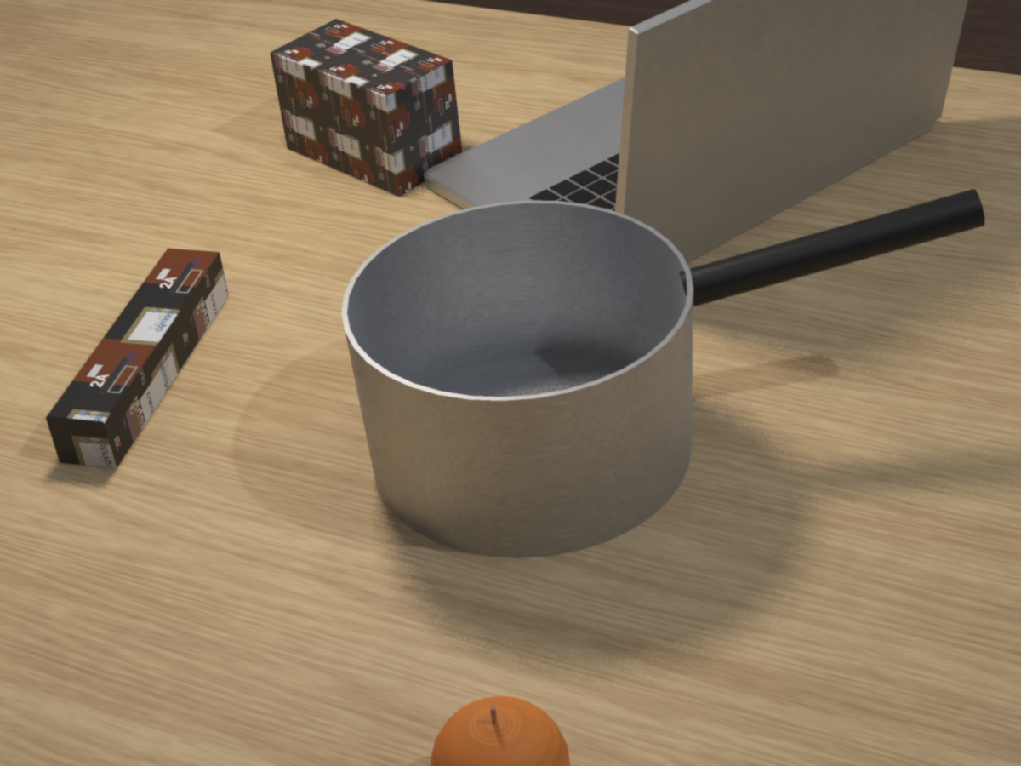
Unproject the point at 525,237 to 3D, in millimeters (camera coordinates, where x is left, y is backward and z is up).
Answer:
(-9, -1075, 91)

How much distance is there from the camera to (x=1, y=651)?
95.1 centimetres

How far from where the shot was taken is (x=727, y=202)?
118.9cm

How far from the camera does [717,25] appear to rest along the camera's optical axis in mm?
1069

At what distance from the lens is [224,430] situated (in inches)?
43.02

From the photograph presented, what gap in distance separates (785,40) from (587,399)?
343mm

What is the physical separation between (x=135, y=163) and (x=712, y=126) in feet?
1.636

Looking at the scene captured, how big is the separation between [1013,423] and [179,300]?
539mm

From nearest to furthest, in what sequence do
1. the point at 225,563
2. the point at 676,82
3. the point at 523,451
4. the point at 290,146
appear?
the point at 523,451
the point at 225,563
the point at 676,82
the point at 290,146

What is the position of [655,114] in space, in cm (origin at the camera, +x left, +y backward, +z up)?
(-9.0, -107.9, 16.7)

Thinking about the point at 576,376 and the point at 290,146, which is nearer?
the point at 576,376

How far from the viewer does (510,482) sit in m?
0.941

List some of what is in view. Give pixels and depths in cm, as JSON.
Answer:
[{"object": "laptop", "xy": [727, 115], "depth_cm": 113.1}]

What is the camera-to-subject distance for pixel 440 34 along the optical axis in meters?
1.520

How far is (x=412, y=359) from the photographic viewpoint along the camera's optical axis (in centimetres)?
108.8

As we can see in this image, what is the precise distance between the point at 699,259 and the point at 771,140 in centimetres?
9.5

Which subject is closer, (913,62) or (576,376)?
(576,376)

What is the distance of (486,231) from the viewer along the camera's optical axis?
1070 mm
